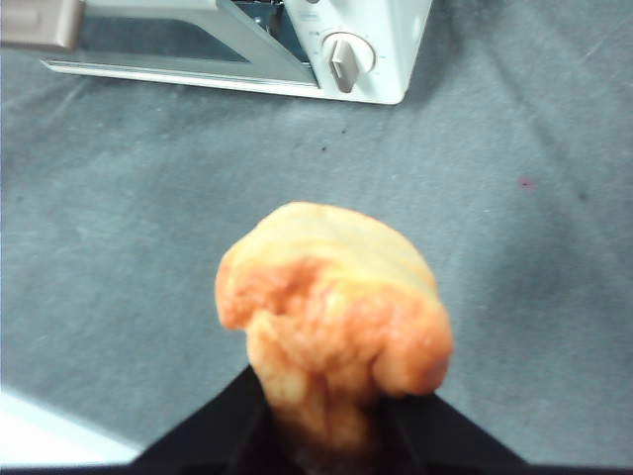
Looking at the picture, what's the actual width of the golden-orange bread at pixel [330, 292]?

About 4.2 cm.

